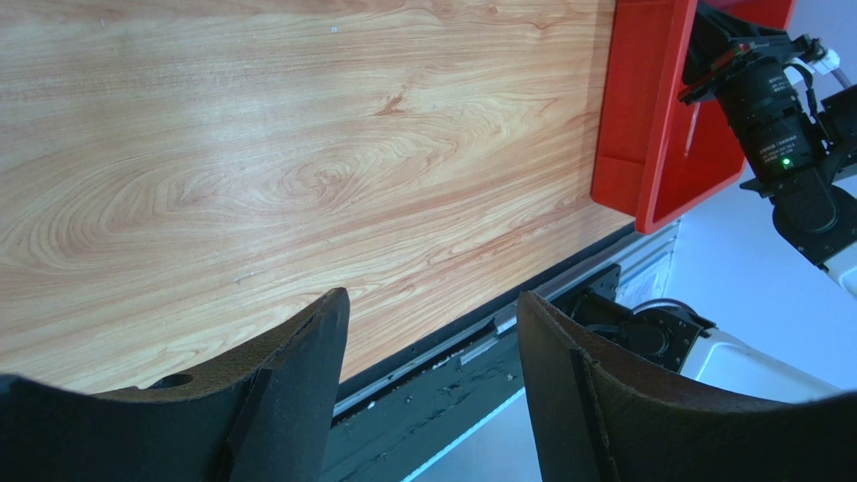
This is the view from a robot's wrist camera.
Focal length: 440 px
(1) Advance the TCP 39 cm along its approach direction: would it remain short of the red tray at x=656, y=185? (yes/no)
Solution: No.
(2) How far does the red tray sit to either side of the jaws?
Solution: Right 21.6 cm.
